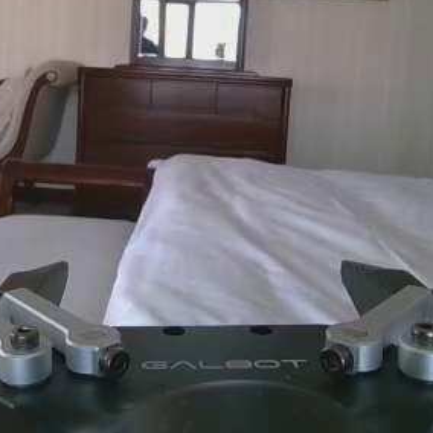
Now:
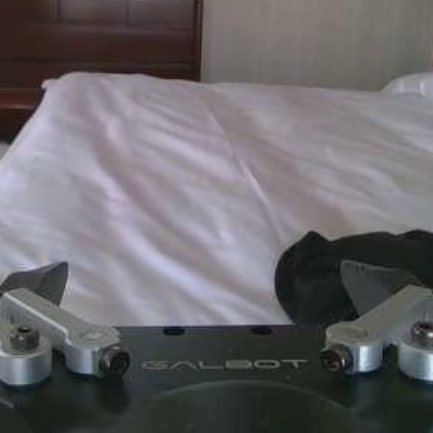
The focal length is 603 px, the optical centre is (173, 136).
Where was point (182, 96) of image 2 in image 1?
[294, 180]
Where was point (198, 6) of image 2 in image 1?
[286, 96]
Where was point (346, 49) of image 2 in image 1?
[431, 142]
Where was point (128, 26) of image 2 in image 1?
[217, 113]
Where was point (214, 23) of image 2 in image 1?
[297, 113]
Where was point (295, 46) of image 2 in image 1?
[378, 138]
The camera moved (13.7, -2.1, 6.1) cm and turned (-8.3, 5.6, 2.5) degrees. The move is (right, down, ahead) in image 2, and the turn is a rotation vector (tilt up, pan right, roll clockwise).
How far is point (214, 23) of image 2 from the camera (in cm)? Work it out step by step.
In image 1: (297, 113)
Lens distortion: small
Without the rotation = (297, 113) rotated by (8.3, -5.6, -2.5) degrees = (235, 21)
Shift in x = 235 - 214 = 21 px
Pixels from centre = 235 - 173 = 62 px
Depth = (focal length * move right - pixels from centre * move ahead) / shift = (603 * 13.7 - 62 * 6.1) / 21 = (8261.1 - 378.2) / 21 = 7882.9 / 21 = 375.4 cm
